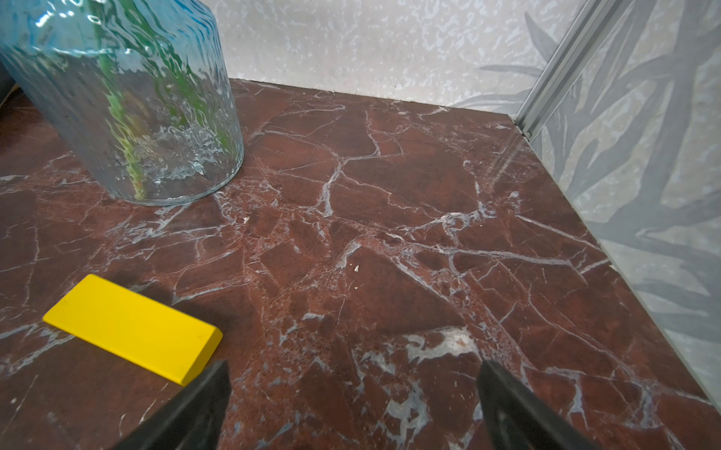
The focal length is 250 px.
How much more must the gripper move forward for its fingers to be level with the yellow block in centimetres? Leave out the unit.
4.6

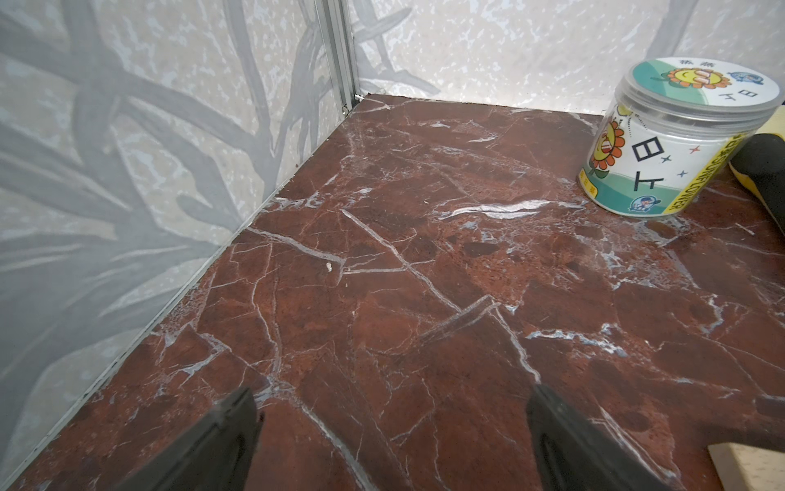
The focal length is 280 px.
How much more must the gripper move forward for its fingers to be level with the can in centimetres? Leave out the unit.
12.4

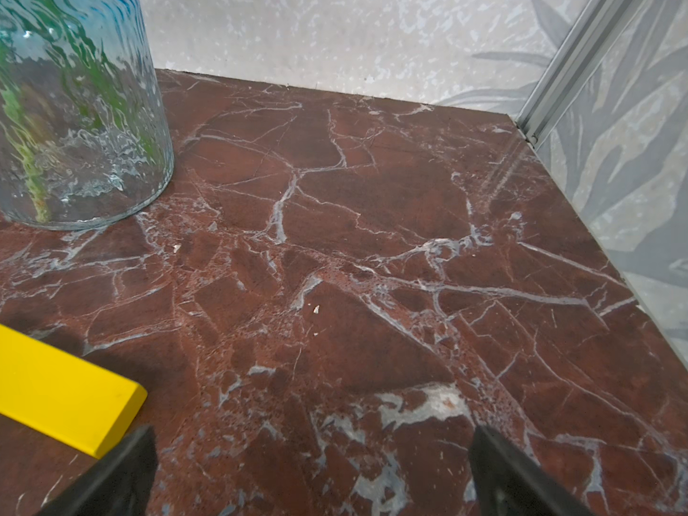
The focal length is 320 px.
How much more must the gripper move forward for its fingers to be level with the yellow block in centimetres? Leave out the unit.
4.6

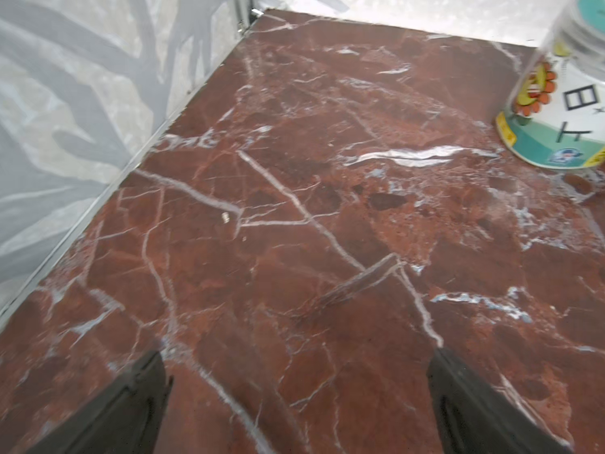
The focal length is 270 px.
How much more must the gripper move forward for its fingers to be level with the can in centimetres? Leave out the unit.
11.2

